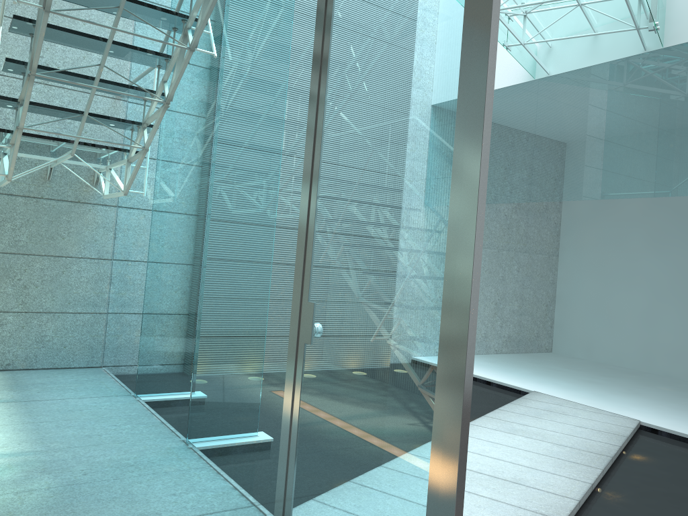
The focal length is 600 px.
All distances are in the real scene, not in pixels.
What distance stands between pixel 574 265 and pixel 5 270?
20.0ft

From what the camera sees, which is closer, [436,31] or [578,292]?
[436,31]

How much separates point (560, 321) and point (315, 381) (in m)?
6.13

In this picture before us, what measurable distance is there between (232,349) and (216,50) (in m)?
1.52

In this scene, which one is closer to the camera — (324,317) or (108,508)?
(324,317)

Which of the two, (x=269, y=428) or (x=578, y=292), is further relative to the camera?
(x=578, y=292)

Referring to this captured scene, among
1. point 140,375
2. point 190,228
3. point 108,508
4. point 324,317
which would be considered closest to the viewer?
point 324,317

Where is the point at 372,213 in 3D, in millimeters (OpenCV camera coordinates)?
(86, -72, 1792)

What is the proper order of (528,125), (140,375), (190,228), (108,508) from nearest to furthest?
(108,508) < (190,228) < (140,375) < (528,125)

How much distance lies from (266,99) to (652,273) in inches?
218

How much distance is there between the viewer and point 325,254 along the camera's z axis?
6.54 ft

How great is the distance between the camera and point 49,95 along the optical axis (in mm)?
4231

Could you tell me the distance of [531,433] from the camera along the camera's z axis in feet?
11.8

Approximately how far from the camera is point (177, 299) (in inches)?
125

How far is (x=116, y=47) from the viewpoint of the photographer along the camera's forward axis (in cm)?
301

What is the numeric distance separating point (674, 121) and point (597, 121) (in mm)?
603

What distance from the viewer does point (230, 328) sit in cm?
258

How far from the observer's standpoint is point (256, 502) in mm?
2248

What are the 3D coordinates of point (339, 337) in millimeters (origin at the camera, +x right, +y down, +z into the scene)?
(-14, 316, 1879)

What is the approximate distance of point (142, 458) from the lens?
2660 millimetres

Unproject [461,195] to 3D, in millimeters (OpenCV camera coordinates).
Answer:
(293, -105, 1479)

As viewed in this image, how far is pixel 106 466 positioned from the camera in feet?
8.31

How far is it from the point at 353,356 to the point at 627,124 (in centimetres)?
356
